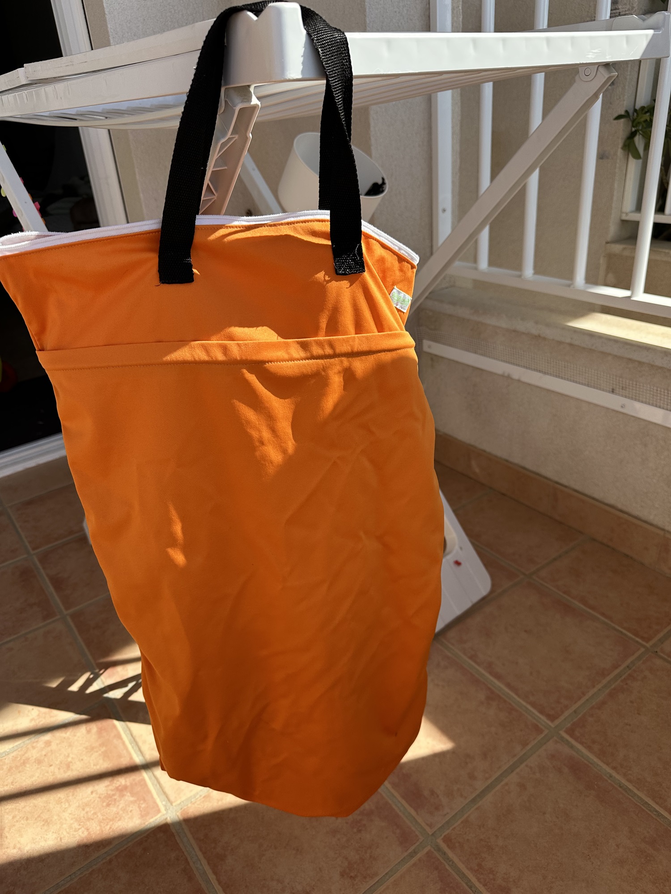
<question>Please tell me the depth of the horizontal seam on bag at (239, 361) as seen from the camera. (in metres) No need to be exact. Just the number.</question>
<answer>0.96</answer>
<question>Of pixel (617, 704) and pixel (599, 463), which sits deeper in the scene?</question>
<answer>pixel (599, 463)</answer>
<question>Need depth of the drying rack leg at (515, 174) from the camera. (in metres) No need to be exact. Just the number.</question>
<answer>1.31</answer>
